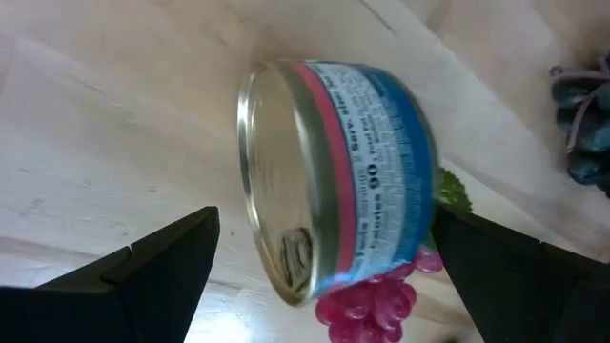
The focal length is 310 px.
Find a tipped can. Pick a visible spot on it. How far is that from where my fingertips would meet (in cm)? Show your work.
Where the fingertips would meet: at (333, 221), depth ≈ 10.9 cm
Tipped can: at (333, 176), depth ≈ 7.6 cm
Ahead = object depth - fingertip depth = 7.6 - 10.9 = -3.3 cm
Right of the fingertips ≈ -0.3 cm
Down from the fingertips ≈ -1.7 cm
Straight-line distance = √(ahead² + right² + down²) = √((-3.3)² + (-0.3)² + (-1.7)²) = 3.7 cm
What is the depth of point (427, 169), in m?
0.088
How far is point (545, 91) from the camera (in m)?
0.196
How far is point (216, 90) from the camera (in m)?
0.132
